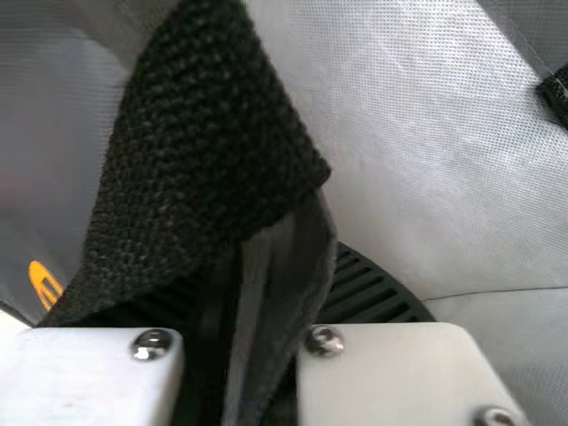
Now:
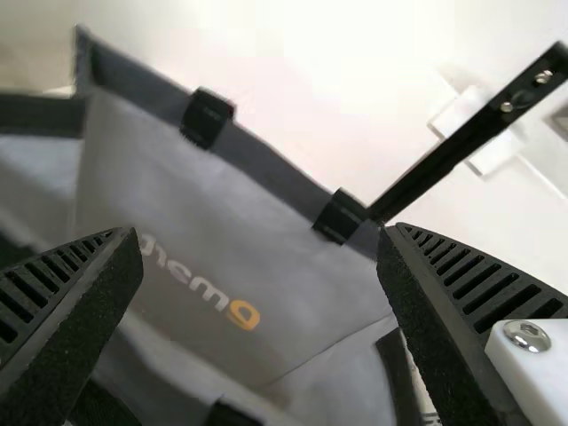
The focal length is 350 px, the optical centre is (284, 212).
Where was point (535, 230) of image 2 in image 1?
out of view
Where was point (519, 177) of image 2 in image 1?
out of view
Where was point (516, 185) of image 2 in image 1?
out of view
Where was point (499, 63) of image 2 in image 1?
out of view
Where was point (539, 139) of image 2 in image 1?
out of view
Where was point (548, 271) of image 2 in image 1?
out of view
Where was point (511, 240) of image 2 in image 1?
out of view
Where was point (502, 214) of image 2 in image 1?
out of view
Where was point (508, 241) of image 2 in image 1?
out of view
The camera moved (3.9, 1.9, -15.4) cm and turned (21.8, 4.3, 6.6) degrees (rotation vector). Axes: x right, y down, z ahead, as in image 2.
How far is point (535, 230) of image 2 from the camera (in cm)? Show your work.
In image 1: out of view, so can't triangulate
Depth ≈ 47.0 cm
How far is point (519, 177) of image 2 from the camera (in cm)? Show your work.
In image 1: out of view, so can't triangulate
Depth ≈ 45.2 cm
